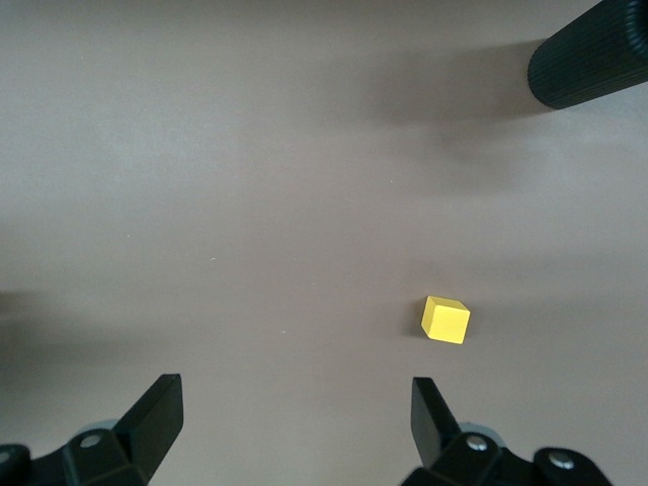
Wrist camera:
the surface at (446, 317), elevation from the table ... 5 cm
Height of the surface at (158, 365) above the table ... 0 cm
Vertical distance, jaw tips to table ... 41 cm
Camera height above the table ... 56 cm
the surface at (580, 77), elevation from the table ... 10 cm
